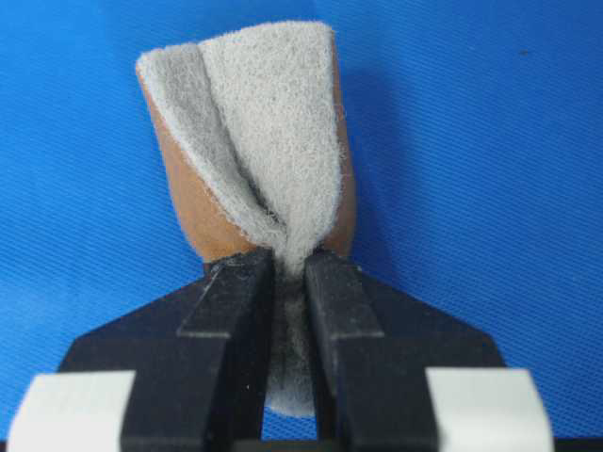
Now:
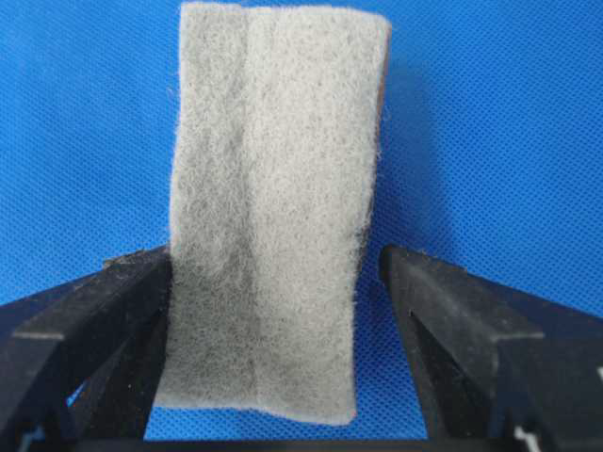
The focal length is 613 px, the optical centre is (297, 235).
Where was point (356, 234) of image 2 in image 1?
moved
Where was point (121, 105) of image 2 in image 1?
out of view
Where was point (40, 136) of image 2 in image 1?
out of view
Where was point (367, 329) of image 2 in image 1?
out of view
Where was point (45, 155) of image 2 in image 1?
out of view
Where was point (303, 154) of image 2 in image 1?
moved
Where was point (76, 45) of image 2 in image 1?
out of view
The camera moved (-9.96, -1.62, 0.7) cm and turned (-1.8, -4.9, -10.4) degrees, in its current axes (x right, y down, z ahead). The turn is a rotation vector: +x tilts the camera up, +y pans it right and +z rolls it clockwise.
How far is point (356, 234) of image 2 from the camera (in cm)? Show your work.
Match in image 1: it moved, so can't triangulate
Depth by eye ≈ 15.3 cm
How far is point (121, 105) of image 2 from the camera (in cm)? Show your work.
Match in image 1: out of view, so can't triangulate
Depth by eye ≈ 19.3 cm
